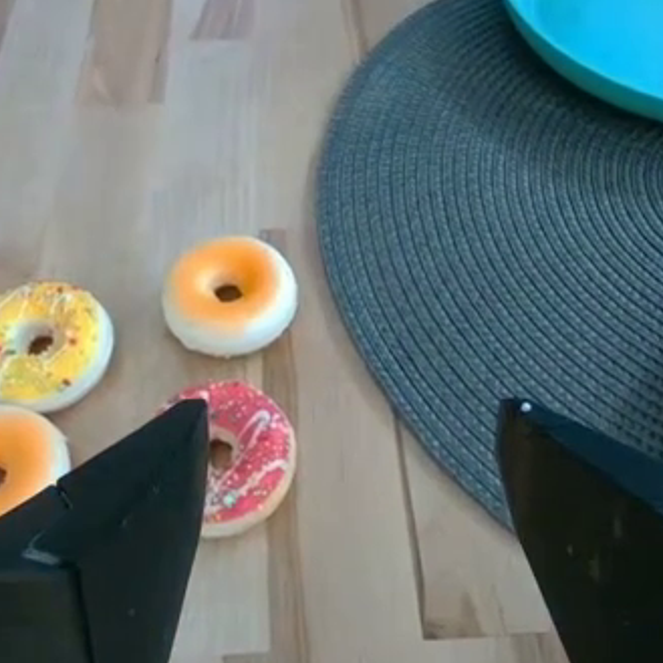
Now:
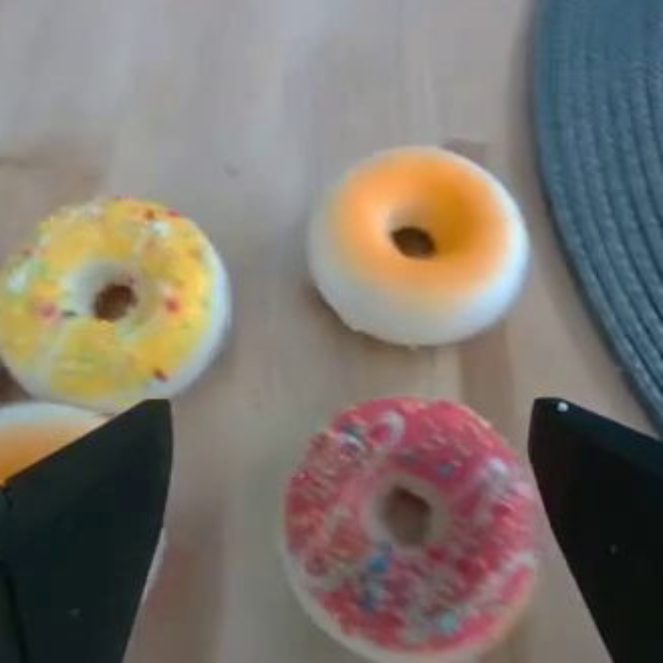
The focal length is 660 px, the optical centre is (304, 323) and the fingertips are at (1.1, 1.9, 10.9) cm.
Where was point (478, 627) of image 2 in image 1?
[248, 503]
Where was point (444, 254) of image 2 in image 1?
[243, 299]
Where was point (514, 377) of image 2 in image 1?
[296, 370]
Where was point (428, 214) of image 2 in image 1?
[234, 276]
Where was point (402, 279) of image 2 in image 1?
[219, 316]
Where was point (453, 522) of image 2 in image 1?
[239, 449]
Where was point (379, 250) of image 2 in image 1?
[204, 300]
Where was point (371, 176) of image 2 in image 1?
[196, 256]
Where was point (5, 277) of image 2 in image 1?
out of view
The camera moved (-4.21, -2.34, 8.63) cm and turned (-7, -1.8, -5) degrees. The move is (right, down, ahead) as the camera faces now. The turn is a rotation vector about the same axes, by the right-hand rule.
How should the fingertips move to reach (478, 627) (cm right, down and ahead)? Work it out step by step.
Same point in image 1: (248, 503)
Lens distortion: small
Corrected for the turn = (248, 503) rotated by (7, 1.8, 5) degrees = (258, 414)
Shift in x = 258 - 478 = -220 px
Pixels from centre = 258 - 304 = -46 px
Depth = (focal length × move right - pixels from centre × move ahead) / shift = (660 × (-4.21) - (-46) × 8.63) / (-220) = (-2778.6 - (-396.98)) / (-220) = -2381.62 / (-220) = 10.8 cm
Right of the camera = (x - centre x) × depth / focal length = (478 - 304) × 10.8 / 660 = 2.8 cm
Down from the camera = (y - centre y) × depth / focal length = (627 - 323) × 10.8 / 660 = 5.0 cm
Offset = (right, down, depth) - fingertips = (2.8, 5.0, 10.8) - (1.1, 1.9, 10.9) = (1.7, 3.1, -0.1) cm
Between the fingers? no
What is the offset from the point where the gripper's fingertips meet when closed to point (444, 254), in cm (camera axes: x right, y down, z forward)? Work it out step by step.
Same point in image 1: (243, 299)
Lens distortion: small
Corrected for the turn = (243, 299) rotated by (7, 1.8, 5) degrees = (269, 213)
Shift in x = 269 - 444 = -175 px
Pixels from centre = 269 - 304 = -35 px
Depth = (focal length × move right - pixels from centre × move ahead) / shift = (660 × (-4.21) - (-35) × 8.63) / (-175) = (-2778.6 - (-302.05)) / (-175) = -2476.55 / (-175) = 14.2 cm
Right of the camera = (x - centre x) × depth / focal length = (444 - 304) × 14.2 / 660 = 3.0 cm
Down from the camera = (y - centre y) × depth / focal length = (254 - 323) × 14.2 / 660 = -1.5 cm
Offset = (right, down, depth) - fingertips = (3.0, -1.5, 14.2) - (1.1, 1.9, 10.9) = (1.9, -3.4, 3.3) cm
Between the fingers? no
